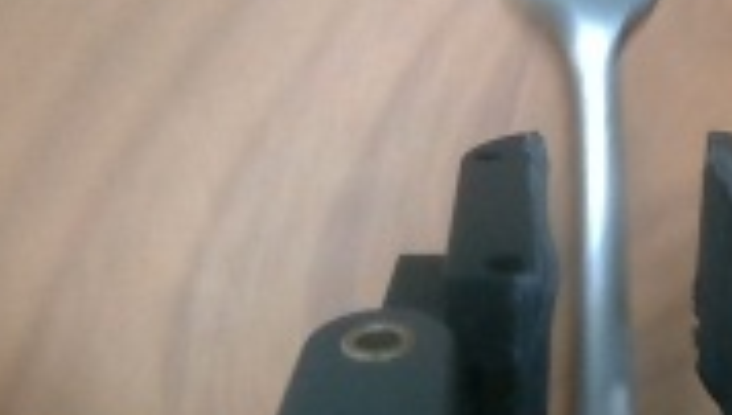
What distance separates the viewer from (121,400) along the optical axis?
11.7 centimetres

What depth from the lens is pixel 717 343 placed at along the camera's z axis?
92 mm

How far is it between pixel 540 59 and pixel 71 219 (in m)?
0.06

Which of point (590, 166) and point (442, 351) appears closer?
point (442, 351)

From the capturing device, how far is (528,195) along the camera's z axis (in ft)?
0.30

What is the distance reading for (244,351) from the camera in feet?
0.39

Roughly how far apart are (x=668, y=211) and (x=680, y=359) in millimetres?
20

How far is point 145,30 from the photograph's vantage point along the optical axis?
12.6 centimetres

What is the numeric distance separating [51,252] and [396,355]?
0.06 metres

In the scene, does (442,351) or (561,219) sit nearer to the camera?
(442,351)

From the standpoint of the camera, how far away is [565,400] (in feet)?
0.37

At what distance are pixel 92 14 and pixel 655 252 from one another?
0.08 m

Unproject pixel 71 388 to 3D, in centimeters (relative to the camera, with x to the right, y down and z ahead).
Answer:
(-3.5, 2.3, 11.8)

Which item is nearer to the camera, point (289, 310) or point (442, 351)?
point (442, 351)

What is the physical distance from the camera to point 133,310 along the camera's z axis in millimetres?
119

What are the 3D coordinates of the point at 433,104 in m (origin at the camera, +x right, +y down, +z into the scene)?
(0.010, -0.014, 0.122)

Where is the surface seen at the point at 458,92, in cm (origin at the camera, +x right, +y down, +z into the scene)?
(1.3, -1.5, 12.3)

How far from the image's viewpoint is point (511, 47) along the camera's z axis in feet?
0.40

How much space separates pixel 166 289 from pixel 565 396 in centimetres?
5.3

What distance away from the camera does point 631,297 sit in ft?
0.38
